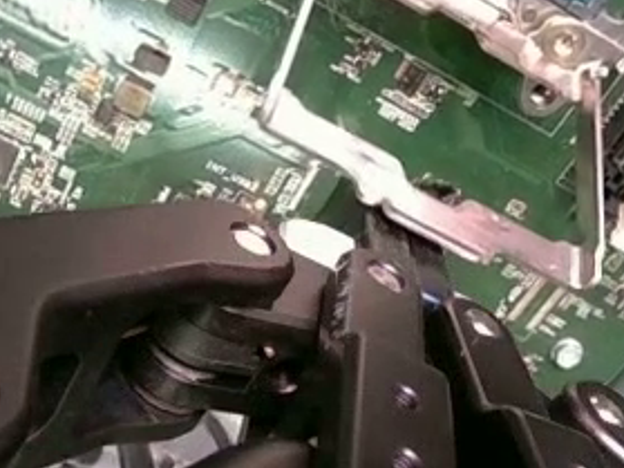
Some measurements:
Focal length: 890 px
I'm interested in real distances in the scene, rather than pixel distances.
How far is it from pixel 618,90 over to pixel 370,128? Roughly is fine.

Roughly 54 mm.

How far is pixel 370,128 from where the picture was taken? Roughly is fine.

Roughly 198 mm.

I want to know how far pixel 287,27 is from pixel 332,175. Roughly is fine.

Roughly 35 mm.

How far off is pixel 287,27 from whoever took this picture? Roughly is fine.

Roughly 188 mm.

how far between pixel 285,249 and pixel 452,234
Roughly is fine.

Roughly 50 mm.

